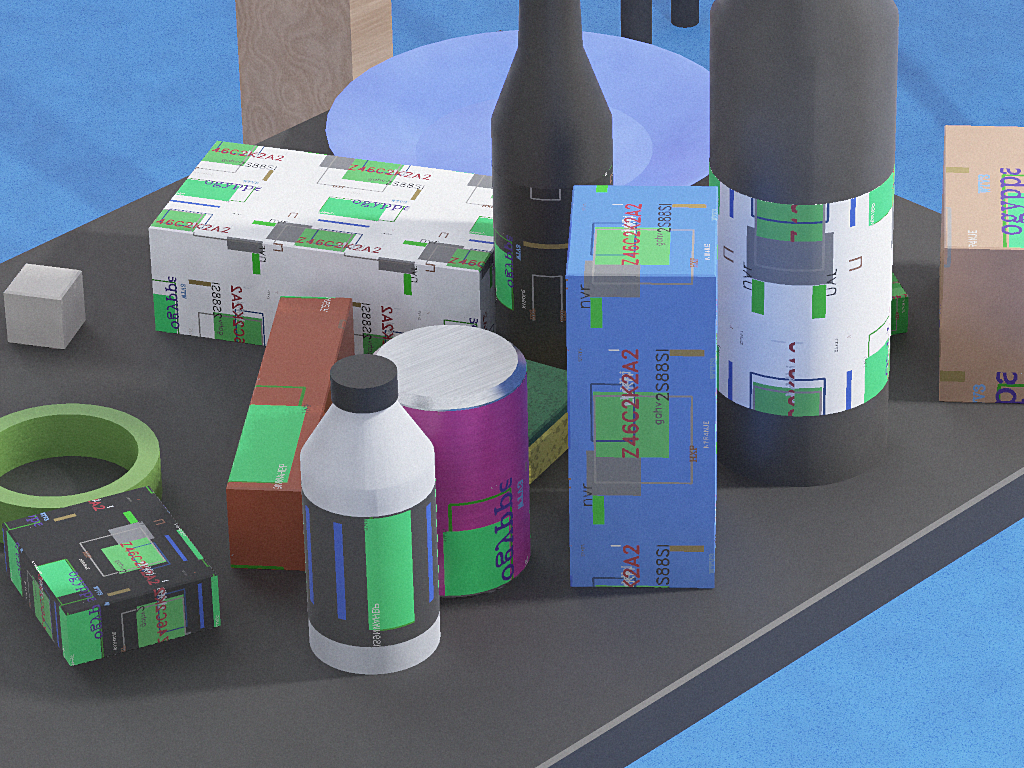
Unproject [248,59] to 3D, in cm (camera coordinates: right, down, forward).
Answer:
(-22.5, -27.8, 378.5)

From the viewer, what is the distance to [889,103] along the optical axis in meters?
2.06

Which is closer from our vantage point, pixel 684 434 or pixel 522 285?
pixel 684 434

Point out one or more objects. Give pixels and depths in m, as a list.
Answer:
- box [642,385]: 2.011 m

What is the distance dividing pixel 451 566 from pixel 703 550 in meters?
0.12

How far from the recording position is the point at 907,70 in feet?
14.08

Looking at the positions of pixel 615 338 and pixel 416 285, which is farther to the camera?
pixel 416 285

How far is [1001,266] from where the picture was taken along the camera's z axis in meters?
2.17

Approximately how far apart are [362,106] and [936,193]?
1681mm

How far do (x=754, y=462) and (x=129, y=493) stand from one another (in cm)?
30.3

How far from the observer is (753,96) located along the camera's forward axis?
204.3 cm

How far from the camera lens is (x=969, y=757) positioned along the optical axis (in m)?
3.31

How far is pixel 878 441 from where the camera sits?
7.069 ft

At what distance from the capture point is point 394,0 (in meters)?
4.45

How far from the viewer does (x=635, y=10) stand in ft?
12.97

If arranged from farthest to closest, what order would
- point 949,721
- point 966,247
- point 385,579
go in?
point 949,721 > point 966,247 > point 385,579

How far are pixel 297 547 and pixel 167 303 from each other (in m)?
0.24

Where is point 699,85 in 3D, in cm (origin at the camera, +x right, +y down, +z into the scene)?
(10.5, -16.7, 247.2)
